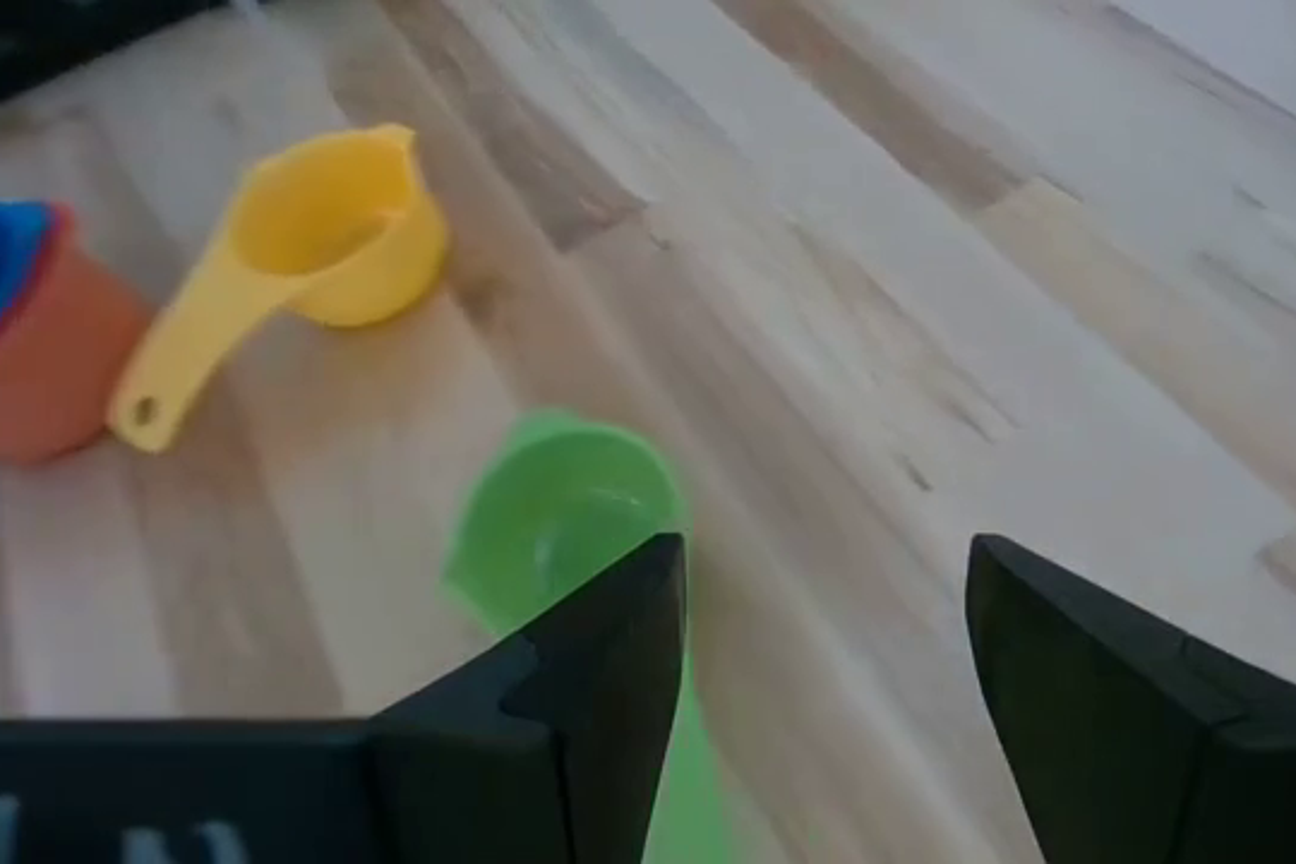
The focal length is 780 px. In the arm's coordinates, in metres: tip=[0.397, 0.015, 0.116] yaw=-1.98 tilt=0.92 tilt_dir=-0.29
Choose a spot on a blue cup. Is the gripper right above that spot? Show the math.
Blue cup: at (8, 253)
Spot straight below the gripper: (867, 740)
Offset right in the picture: about -0.264 m
Offset up in the picture: about 0.142 m
Picture right, in the arm's axes = (cos(yaw), sin(yaw)) = (cos(-1.98), sin(-1.98)) = (-0.398, -0.917)
Picture up, in the arm's axes = (-sin(yaw), cos(yaw)) = (0.917, -0.398)
Move = offset right * picture right + offset up * picture up = -0.264 * (-0.398, -0.917) + 0.142 * (0.917, -0.398) = (0.235, 0.186) m
Target = tip + move = (0.397, 0.015) + (0.235, 0.186) = (0.632, 0.201) m
Distance to move = sqrt(0.235^2 + 0.186^2) = 0.300 m
Lined up (within 0.02 m)? 0.300 >= 0.02, so no
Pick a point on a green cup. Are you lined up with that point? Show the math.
Green cup: at (567, 519)
Spot straight below the gripper: (867, 740)
Offset right in the picture: about -0.088 m
Offset up in the picture: about 0.065 m
Picture right, in the arm's axes = (cos(yaw), sin(yaw)) = (cos(-1.98), sin(-1.98)) = (-0.398, -0.917)
Picture up, in the arm's axes = (-sin(yaw), cos(yaw)) = (0.917, -0.398)
Move = offset right * picture right + offset up * picture up = -0.088 * (-0.398, -0.917) + 0.065 * (0.917, -0.398) = (0.095, 0.055) m
Target = tip + move = (0.397, 0.015) + (0.095, 0.055) = (0.492, 0.070) m
Distance to move = sqrt(0.095^2 + 0.055^2) = 0.110 m
Lined up (within 0.02 m)? 0.110 >= 0.02, so no
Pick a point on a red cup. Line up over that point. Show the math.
Red cup: at (37, 361)
Spot straight below the gripper: (867, 740)
Offset right in the picture: about -0.258 m
Offset up in the picture: about 0.112 m
Picture right, in the arm's axes = (cos(yaw), sin(yaw)) = (cos(-1.98), sin(-1.98)) = (-0.398, -0.917)
Picture up, in the arm's axes = (-sin(yaw), cos(yaw)) = (0.917, -0.398)
Move = offset right * picture right + offset up * picture up = -0.258 * (-0.398, -0.917) + 0.112 * (0.917, -0.398) = (0.205, 0.192) m
Target = tip + move = (0.397, 0.015) + (0.205, 0.192) = (0.602, 0.207) m
Distance to move = sqrt(0.205^2 + 0.192^2) = 0.281 m
Lined up already (within 0.02 m)? 0.281 >= 0.02, so no
